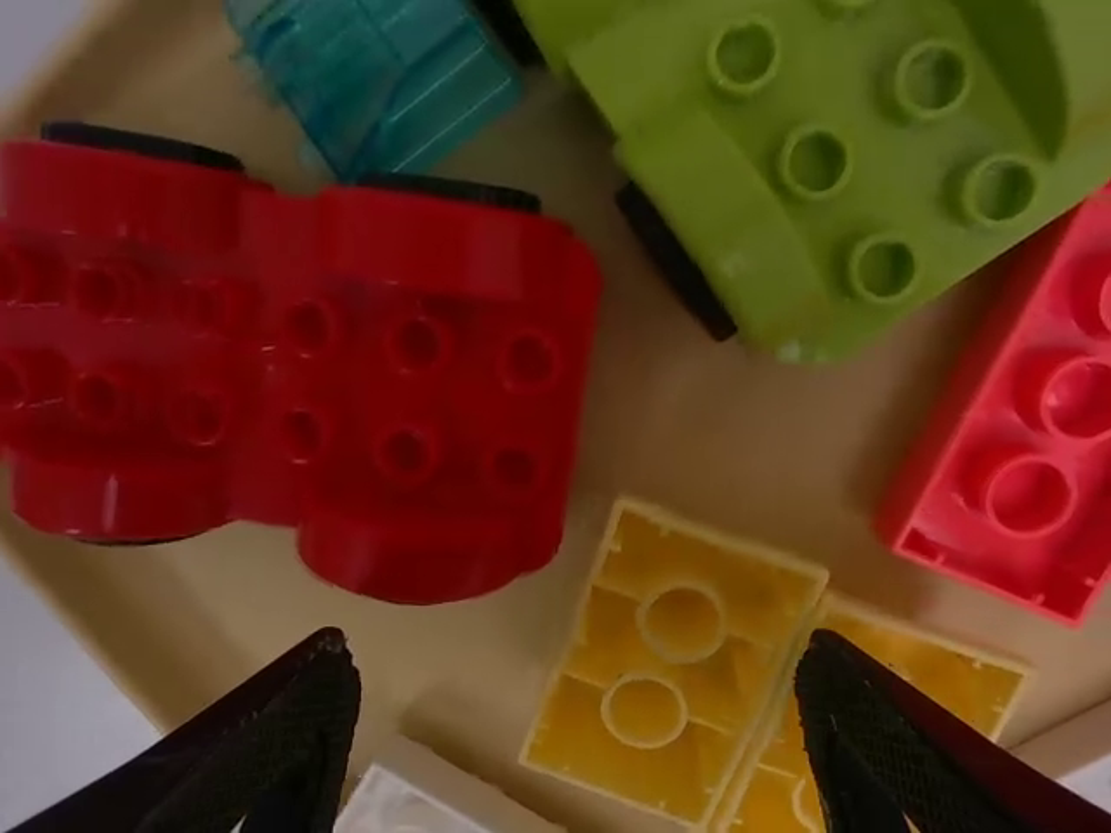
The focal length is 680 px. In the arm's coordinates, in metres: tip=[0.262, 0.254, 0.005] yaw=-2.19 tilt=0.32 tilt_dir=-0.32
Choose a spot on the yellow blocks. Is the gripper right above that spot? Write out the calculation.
Yellow blocks: at (669, 669)
Where the gripper would land: (581, 630)
Error right in the picture ≈ 0.014 m
Error up in the picture ≈ -0.005 m
Picture right, in the arm's axes = (cos(yaw), sin(yaw)) = (cos(-2.19), sin(-2.19)) = (-0.580, -0.814)
Picture up, in the arm's axes = (-sin(yaw), cos(yaw)) = (0.814, -0.580)
Move = error right × picture right + error up × picture up = 0.014 × (-0.580, -0.814) + (-0.005) × (0.814, -0.580) = (-0.012, -0.008) m
Goal = tip + move = (0.262, 0.254) + (-0.012, -0.008) = (0.250, 0.246) m
Length of the move = √((-0.012)² + (-0.008)²) = 0.014 m
Lined up (within 0.02 m)? 0.014 < 0.02, so yes
